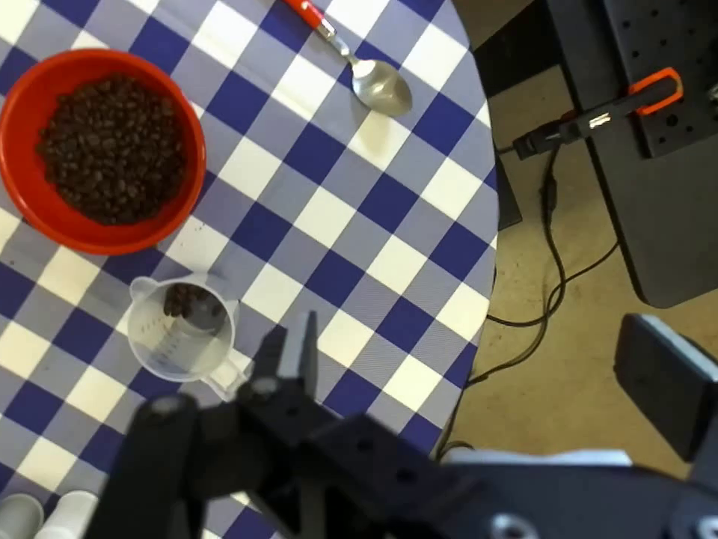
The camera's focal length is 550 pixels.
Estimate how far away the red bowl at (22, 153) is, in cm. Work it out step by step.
Real size ≈ 16.2 cm
Edge pixels: (39, 62), (161, 239)
Size in pixels = sqrt((161 - 39)^2 + (239 - 62)^2) = 215 px
Distance = focal length * real size / size in pixels = 550 * 16.2 / 215 = 41.4 cm
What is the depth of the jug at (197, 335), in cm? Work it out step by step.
Real size ≈ 8.9 cm
Edge pixels: (129, 341), (235, 333)
Size in pixels = sqrt((235 - 129)^2 + (341 - 333)^2) = 106 px
Distance = focal length * real size / size in pixels = 550 * 8.9 / 106 = 46.2 cm
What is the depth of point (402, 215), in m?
0.512
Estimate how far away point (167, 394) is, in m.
0.528
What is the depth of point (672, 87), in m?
0.460
